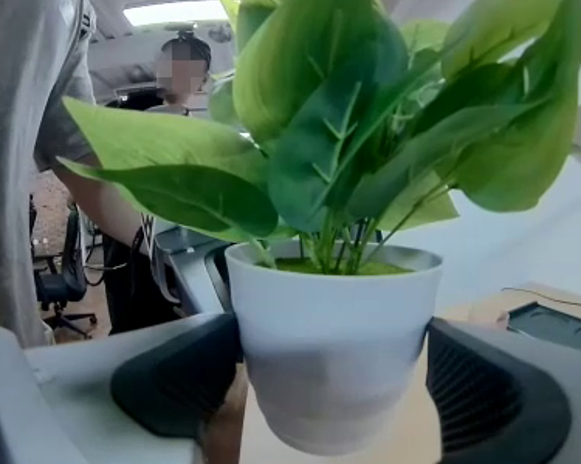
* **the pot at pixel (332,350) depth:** 6 cm
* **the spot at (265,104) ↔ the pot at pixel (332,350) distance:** 7 cm
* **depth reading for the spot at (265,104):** 6 cm
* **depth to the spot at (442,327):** 7 cm
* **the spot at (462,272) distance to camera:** 102 cm
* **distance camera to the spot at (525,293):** 54 cm
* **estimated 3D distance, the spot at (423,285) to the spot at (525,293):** 90 cm
